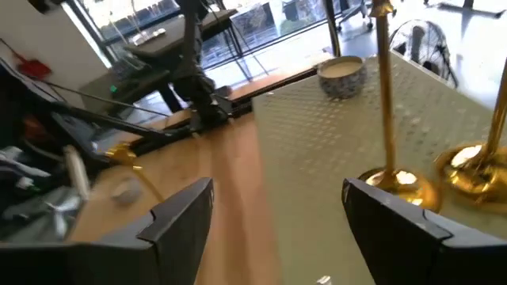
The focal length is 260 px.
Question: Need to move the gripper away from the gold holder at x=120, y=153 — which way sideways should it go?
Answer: right

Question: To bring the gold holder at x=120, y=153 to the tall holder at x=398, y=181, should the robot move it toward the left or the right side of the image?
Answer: right

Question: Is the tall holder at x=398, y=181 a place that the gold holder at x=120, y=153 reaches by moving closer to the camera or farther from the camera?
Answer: closer

